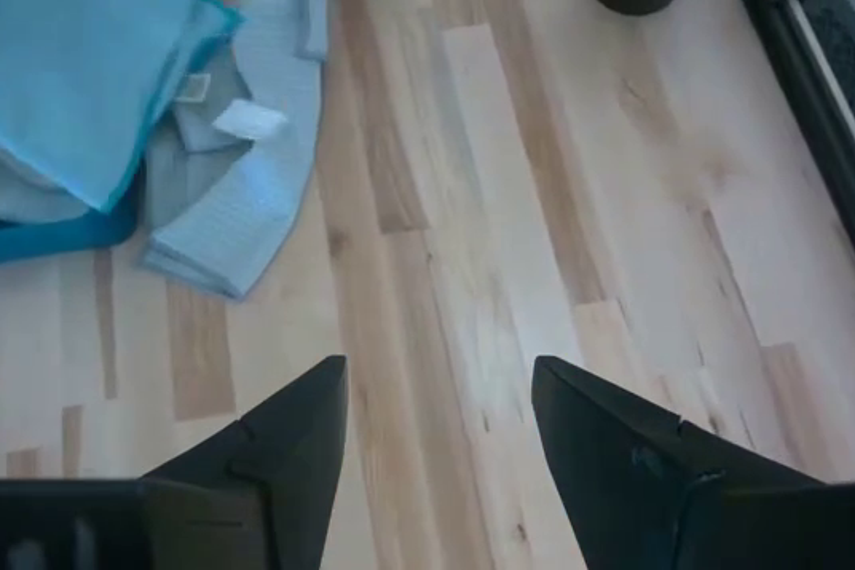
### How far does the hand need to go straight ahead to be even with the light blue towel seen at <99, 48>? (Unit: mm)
roughly 301 mm

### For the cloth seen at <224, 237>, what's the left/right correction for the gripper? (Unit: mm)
141 mm left

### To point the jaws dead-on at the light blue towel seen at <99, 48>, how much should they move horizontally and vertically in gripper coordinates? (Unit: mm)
216 mm left, then 86 mm up

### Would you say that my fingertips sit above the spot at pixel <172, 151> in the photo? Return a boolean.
false

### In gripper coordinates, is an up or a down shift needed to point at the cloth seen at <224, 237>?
down

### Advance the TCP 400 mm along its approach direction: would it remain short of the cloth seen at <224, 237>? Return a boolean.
false

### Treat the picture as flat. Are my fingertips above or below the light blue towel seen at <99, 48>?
below

